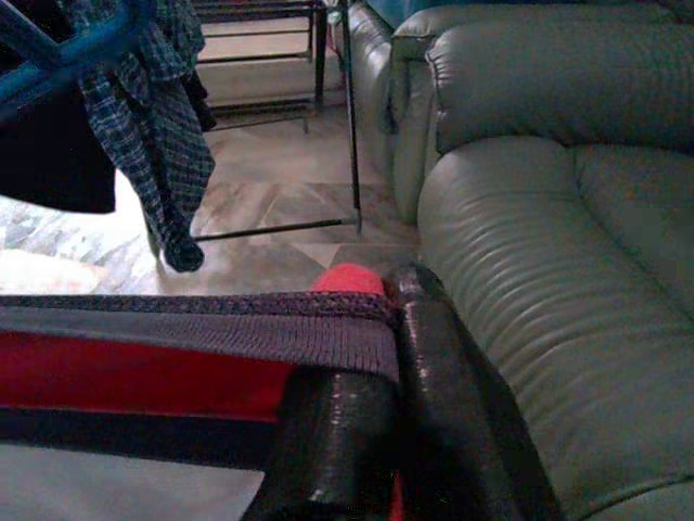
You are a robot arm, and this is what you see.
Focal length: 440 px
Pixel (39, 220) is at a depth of 1174 mm.
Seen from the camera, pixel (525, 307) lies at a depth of 500 mm.
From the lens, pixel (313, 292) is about 72 mm away.
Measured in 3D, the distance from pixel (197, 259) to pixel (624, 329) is 495 mm.
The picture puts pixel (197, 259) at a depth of 563 mm.
